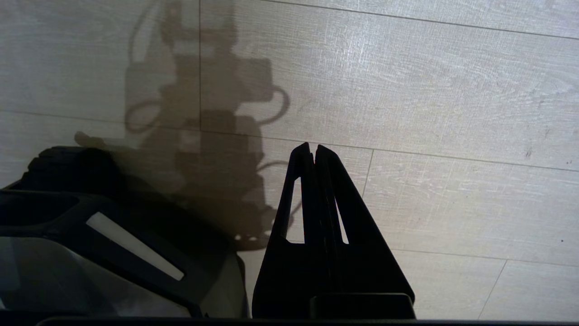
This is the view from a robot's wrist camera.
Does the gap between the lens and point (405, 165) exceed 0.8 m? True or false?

false

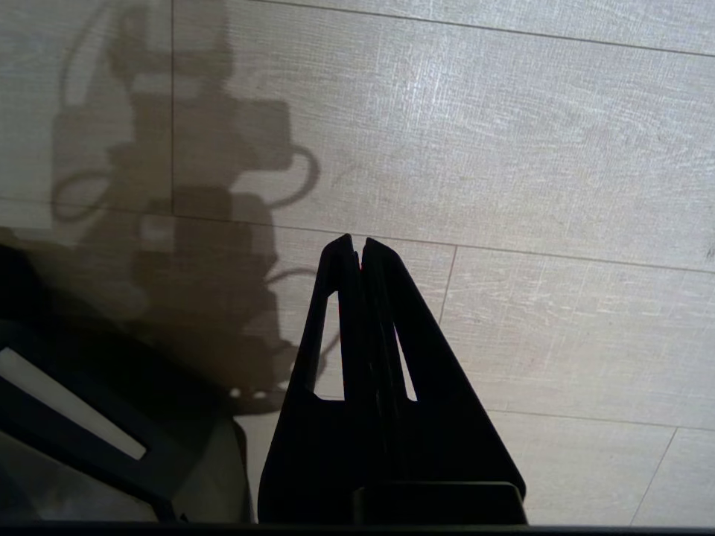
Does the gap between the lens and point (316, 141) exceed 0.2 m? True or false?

true

